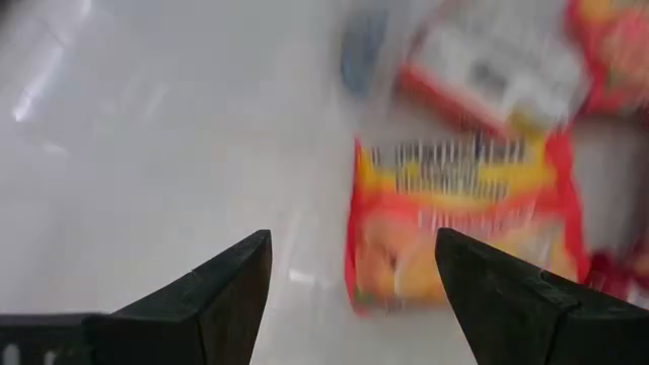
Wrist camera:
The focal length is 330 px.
How far away does the point at (367,168) sit from the point where this was shot? Answer: 21.2 cm
depth check: the point at (353,34) beyond the point at (583,290)? Answer yes or no. Answer: yes
Given the point at (473,29) and the point at (360,346), return the one closer to the camera. Answer: the point at (360,346)
The point at (502,331) from the point at (583,290), distance? Answer: 1.8 cm
distance camera the point at (502,331) Answer: 7.2 cm
Could you estimate how far the point at (352,153) is from the camera? Answer: 24.6 cm
